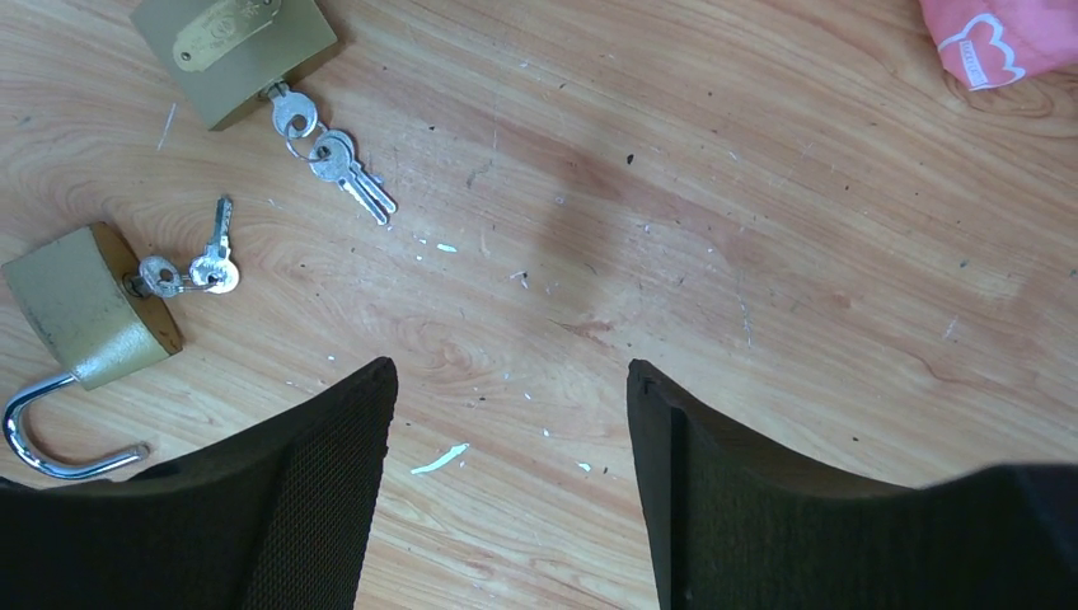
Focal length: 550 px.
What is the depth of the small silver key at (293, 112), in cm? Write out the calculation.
True size ≈ 2.0 cm
Edges: (289, 88), (299, 138)
Size in pixels = √((299 − 289)² + (138 − 88)²) = 51 px
Distance = focal length × true size ÷ size in pixels = 550 × 2.0 ÷ 51 = 21.6 cm
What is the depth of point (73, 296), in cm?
24.0
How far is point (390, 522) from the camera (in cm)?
28.4
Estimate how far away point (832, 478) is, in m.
0.074
